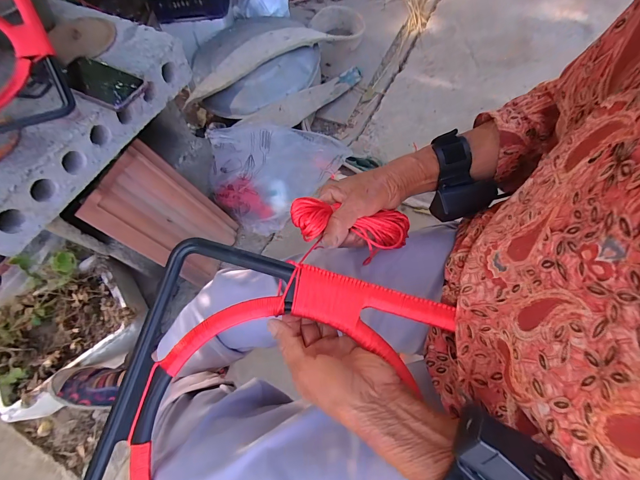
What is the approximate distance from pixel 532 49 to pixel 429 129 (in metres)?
0.61

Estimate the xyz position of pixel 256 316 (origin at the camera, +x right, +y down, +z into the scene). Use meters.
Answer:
(-0.063, 0.076, 0.298)

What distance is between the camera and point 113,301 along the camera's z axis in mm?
712

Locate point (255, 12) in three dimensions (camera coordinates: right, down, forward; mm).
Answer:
(-267, -941, 1249)

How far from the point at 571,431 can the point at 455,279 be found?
0.513 ft

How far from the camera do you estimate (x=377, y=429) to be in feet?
0.72

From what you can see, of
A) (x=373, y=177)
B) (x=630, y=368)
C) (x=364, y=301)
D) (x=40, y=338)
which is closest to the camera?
(x=630, y=368)

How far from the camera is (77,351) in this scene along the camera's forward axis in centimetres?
68.1

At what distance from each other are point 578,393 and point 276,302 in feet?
0.76

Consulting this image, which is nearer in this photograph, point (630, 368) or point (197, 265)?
point (630, 368)

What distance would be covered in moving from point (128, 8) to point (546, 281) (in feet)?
6.51

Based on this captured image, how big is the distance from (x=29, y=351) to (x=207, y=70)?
3.121ft

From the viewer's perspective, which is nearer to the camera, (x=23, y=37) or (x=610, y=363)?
(x=610, y=363)

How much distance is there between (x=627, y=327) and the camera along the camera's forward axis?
0.15 metres

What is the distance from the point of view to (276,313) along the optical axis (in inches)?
11.70

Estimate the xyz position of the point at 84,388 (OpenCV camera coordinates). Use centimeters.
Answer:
(-46.3, 29.2, 59.5)

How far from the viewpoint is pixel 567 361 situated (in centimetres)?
18.5

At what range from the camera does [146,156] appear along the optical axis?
66.7 cm

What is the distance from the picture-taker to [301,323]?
311 mm

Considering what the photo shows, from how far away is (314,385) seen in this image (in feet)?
0.78

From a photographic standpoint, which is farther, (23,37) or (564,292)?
(23,37)

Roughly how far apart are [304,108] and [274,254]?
0.52 m

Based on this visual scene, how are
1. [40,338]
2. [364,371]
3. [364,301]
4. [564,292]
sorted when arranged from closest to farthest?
[564,292], [364,371], [364,301], [40,338]
